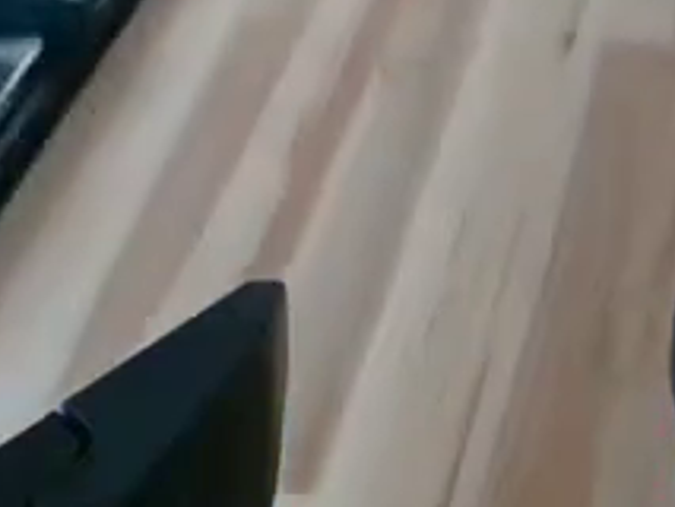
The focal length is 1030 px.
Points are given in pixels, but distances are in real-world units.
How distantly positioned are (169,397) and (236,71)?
0.430 metres

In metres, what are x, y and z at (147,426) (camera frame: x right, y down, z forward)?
(-0.013, 0.012, 0.074)

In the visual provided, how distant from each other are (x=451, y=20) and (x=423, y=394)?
20.0 centimetres

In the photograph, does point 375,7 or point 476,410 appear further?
point 375,7

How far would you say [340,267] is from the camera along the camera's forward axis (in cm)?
41.6

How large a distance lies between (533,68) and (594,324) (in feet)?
0.453

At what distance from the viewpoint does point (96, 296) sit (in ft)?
1.417

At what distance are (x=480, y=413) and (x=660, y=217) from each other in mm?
110

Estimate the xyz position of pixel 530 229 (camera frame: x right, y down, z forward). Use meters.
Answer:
(0.078, -0.010, 0.408)

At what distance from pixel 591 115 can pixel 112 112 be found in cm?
22.5

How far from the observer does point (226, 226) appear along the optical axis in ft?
1.445

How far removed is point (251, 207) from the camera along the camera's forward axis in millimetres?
444

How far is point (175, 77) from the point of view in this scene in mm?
501

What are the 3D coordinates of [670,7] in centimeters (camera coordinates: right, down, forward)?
(15.7, -11.5, 46.5)

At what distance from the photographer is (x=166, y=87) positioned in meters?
0.499

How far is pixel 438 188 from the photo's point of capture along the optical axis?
1.409 ft

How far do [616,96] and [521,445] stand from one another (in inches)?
6.62

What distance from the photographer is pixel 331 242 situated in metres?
0.425

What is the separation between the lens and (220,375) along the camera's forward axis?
3.26 inches
